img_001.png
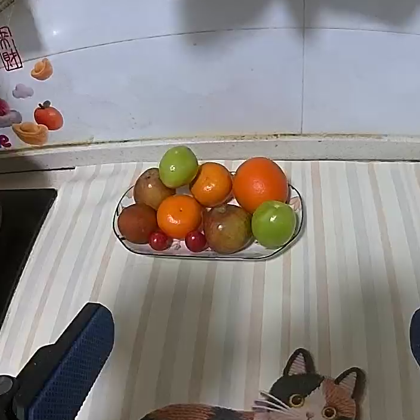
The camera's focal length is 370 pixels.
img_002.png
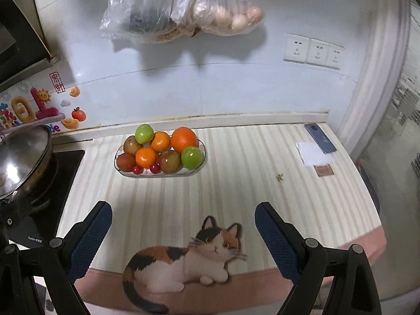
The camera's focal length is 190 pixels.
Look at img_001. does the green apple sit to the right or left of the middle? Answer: Right
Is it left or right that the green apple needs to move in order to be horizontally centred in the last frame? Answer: Right
